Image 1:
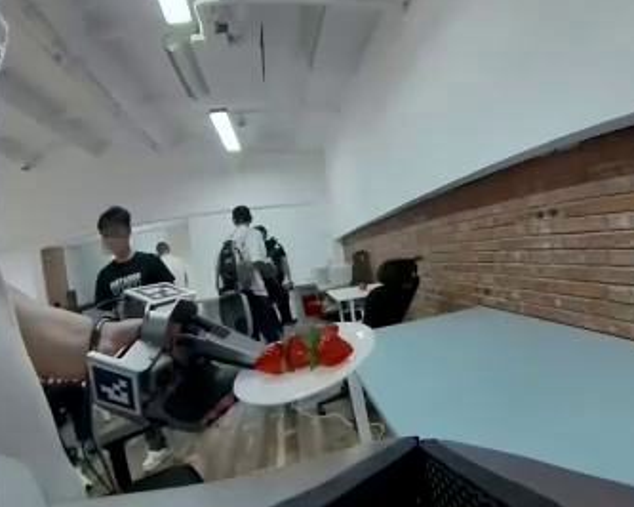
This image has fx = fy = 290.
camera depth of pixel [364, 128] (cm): 281
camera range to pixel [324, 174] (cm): 513
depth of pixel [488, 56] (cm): 100
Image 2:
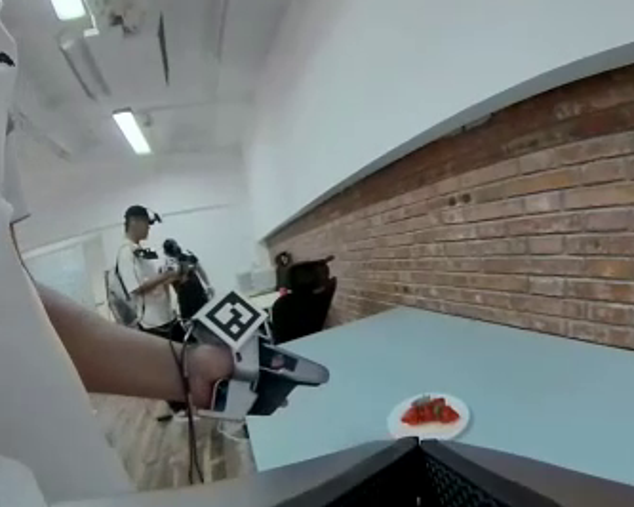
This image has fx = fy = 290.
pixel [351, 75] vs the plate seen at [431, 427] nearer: plate seen at [431, 427]
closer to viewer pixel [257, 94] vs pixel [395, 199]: pixel [395, 199]
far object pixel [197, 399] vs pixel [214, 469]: pixel [214, 469]
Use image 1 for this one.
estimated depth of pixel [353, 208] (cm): 340
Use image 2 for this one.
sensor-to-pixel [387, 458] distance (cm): 8
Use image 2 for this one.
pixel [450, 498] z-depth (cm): 7
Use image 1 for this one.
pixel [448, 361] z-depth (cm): 76
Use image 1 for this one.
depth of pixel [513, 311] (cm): 109
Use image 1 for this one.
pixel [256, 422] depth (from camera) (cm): 199
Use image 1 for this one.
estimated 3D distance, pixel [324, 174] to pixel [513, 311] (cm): 442
